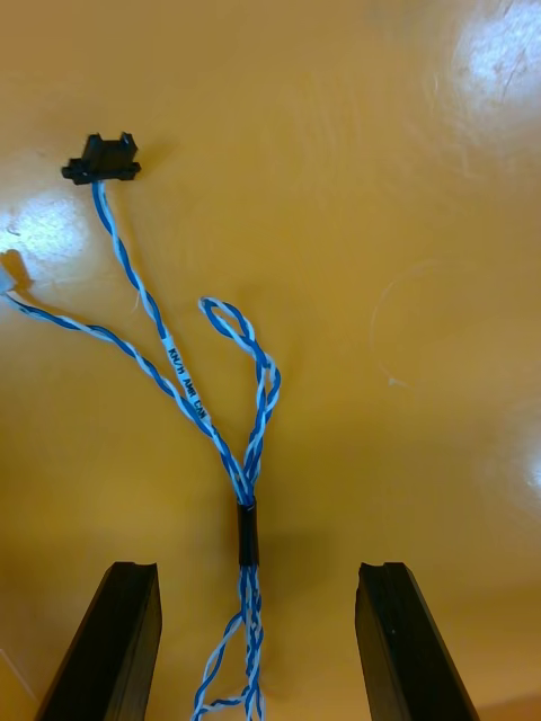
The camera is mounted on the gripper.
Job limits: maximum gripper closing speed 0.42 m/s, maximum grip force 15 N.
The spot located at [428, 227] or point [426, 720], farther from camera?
That's the spot located at [428, 227].

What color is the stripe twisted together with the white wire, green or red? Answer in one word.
Blue

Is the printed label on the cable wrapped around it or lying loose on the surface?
The printed label is wrapped around the cable.

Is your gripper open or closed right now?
It is open.

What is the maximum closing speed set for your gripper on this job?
The maximum gripper closing speed is 0.42 m/s.

